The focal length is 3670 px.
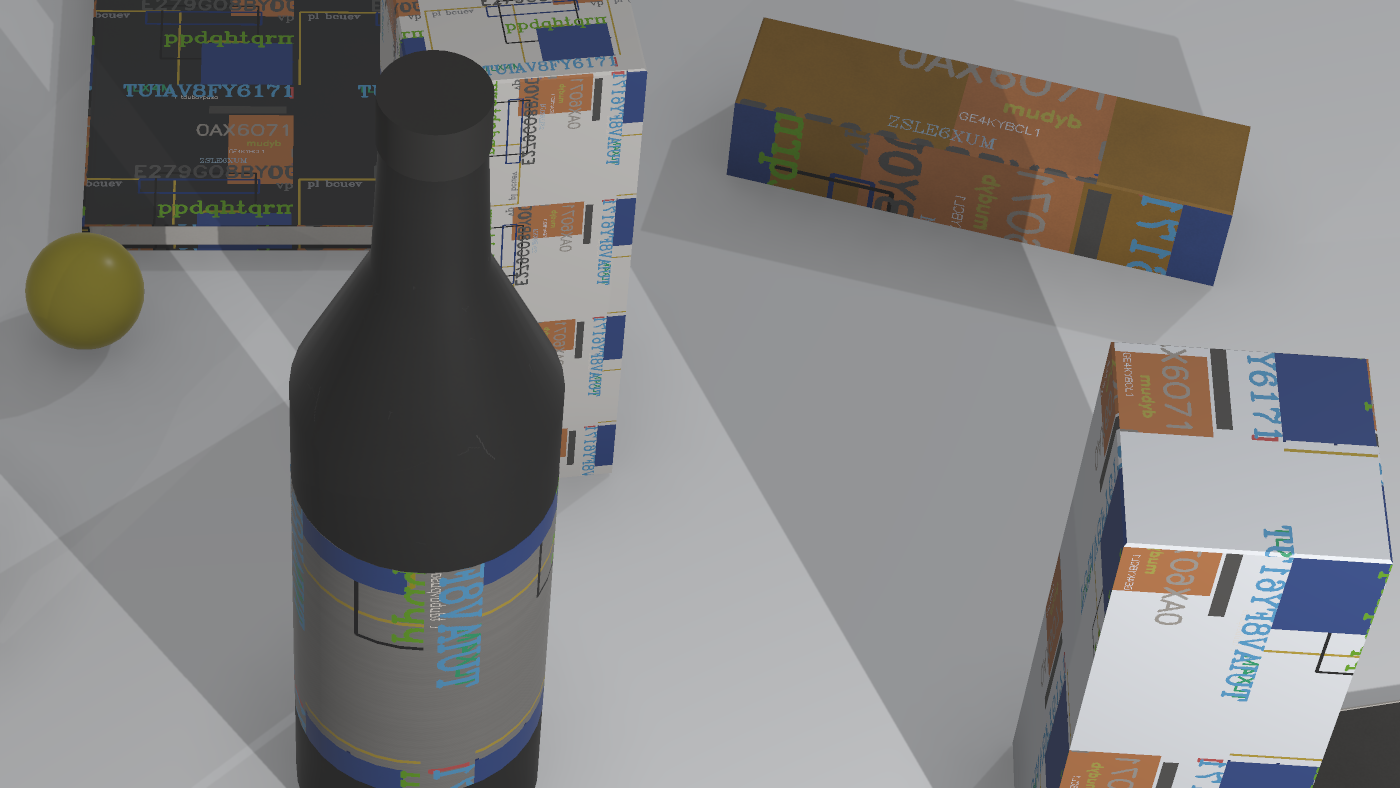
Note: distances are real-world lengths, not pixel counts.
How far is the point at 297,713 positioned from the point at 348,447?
0.156 m

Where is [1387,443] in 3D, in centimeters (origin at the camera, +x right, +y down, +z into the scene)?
(23.8, 1.7, 127.0)

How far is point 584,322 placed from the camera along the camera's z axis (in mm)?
1172

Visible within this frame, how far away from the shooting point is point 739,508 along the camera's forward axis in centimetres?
123.1

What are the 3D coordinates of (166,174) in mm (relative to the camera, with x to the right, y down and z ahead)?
(-187, -77, 1290)

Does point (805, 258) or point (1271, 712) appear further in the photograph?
point (805, 258)

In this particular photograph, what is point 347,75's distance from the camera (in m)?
1.327

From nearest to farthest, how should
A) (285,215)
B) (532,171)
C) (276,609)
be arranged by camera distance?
(532,171), (276,609), (285,215)

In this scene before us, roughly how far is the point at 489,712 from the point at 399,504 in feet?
0.357

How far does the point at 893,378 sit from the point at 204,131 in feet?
0.854

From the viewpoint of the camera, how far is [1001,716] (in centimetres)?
118.4

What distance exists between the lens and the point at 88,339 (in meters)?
1.233

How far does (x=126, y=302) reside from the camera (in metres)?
1.233

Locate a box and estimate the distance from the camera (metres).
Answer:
(1209, 574), 0.988 metres

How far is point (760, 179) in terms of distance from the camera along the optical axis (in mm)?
1325

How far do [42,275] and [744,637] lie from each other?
0.869 feet

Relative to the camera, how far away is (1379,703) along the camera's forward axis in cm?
118.9
